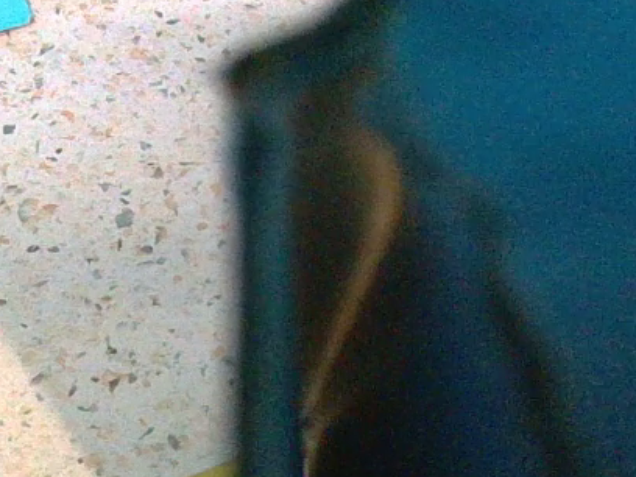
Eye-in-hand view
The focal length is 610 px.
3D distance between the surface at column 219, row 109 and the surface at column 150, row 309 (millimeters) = 56
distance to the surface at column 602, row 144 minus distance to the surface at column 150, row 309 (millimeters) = 22
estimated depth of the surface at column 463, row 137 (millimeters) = 160
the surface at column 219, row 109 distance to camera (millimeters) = 160
